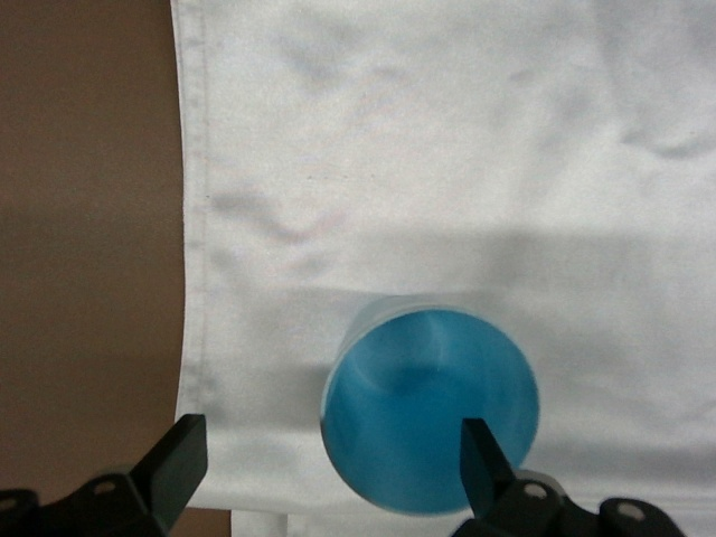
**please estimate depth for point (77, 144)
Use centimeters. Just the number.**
21.4

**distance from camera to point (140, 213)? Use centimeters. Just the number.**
21.9

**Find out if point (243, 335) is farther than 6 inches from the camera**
yep

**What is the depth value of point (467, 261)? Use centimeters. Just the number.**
22.7

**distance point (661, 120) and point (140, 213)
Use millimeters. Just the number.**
275

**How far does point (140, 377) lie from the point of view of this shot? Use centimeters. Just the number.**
22.6

